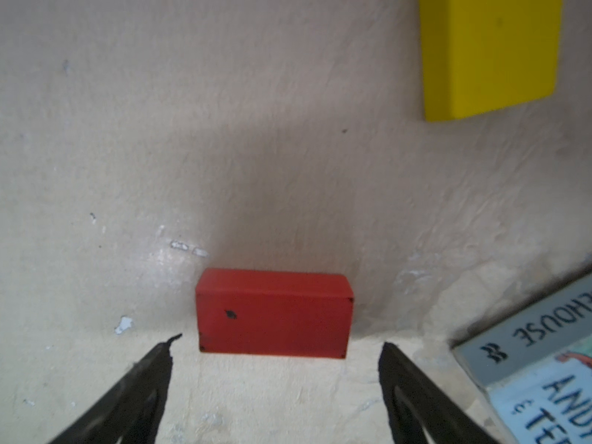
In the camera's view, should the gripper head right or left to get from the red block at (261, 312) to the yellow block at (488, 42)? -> right
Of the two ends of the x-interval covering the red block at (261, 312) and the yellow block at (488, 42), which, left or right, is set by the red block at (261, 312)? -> left
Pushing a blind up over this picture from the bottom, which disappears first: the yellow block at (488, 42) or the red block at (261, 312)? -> the red block
